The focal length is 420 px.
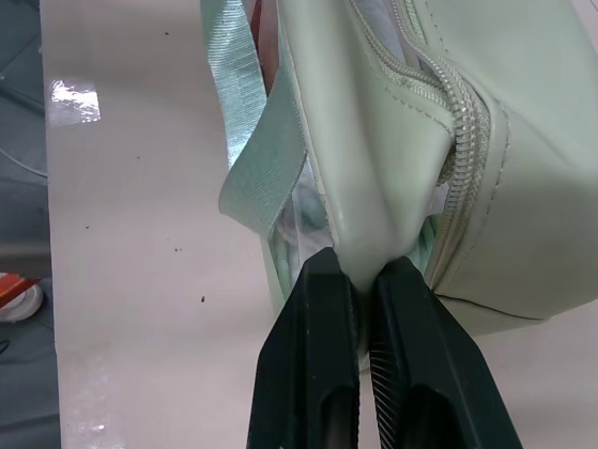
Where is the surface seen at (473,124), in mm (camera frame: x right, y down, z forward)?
(35, -20, 82)

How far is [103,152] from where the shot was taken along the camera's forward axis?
244 mm

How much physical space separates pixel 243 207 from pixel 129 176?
0.120 m

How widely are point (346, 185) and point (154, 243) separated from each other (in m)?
0.174

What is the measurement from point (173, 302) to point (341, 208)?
0.535 feet

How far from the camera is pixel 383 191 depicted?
0.261 ft

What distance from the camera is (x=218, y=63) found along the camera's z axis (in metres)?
0.192

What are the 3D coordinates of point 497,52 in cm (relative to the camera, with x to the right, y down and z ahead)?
(4.8, -4.2, 10.0)

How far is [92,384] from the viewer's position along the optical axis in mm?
200

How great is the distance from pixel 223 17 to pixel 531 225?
15.4cm

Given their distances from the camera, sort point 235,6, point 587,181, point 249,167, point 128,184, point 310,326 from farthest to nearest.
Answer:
point 128,184 → point 235,6 → point 249,167 → point 587,181 → point 310,326

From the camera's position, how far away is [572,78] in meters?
0.098

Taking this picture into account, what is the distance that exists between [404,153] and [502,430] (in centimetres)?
5.1

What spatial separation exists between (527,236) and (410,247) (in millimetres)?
31

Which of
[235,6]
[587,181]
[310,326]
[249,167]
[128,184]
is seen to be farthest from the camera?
[128,184]

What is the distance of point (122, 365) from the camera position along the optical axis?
204mm

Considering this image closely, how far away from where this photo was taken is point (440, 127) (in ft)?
0.274

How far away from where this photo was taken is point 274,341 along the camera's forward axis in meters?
0.069

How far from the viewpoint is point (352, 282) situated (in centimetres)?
7.7

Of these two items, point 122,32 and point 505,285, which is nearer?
point 505,285

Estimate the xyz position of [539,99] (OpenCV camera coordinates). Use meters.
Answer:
(0.055, -0.028, 0.093)

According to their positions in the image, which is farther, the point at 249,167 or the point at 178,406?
the point at 178,406

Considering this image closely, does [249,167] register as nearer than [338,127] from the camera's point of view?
No
